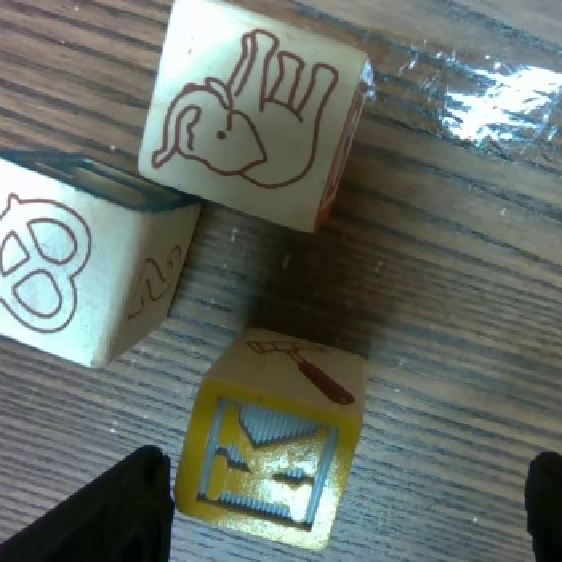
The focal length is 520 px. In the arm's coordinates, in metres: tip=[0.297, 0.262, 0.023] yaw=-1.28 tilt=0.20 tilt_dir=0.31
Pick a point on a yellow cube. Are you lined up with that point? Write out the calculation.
Yellow cube: at (274, 429)
Spot straight below the gripper: (359, 476)
Gap right in the picture ≈ -0.015 m
Gap up in the picture ≈ 0.010 m
Picture right, in the arm's axes = (cos(yaw), sin(yaw)) = (cos(-1.28), sin(-1.28)) = (0.287, -0.958)
Picture up, in the arm's axes = (-sin(yaw), cos(yaw)) = (0.958, 0.287)
Move = gap right × picture right + gap up × picture up = -0.015 × (0.287, -0.958) + 0.010 × (0.958, 0.287) = (0.005, 0.017) m
Goal = tip + move = (0.297, 0.262) + (0.005, 0.017) = (0.302, 0.279) m
Distance to move = √(0.005² + 0.017²) = 0.018 m
Lined up (within 0.02 m)? 0.018 < 0.02, so yes
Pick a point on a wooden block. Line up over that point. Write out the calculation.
Wooden block: at (74, 234)
Spot straight below the gripper: (359, 476)
Gap right in the picture ≈ -0.048 m
Gap up in the picture ≈ 0.044 m
Picture right, in the arm's axes = (cos(yaw), sin(yaw)) = (cos(-1.28), sin(-1.28)) = (0.287, -0.958)
Picture up, in the arm's axes = (-sin(yaw), cos(yaw)) = (0.958, 0.287)
Move = gap right × picture right + gap up × picture up = -0.048 × (0.287, -0.958) + 0.044 × (0.958, 0.287) = (0.028, 0.059) m
Goal = tip + move = (0.297, 0.262) + (0.028, 0.059) = (0.325, 0.321) m
Distance to move = √(0.028² + 0.059²) = 0.065 m
Lined up to begin with (within 0.02 m)? 0.065 ≥ 0.02, so no
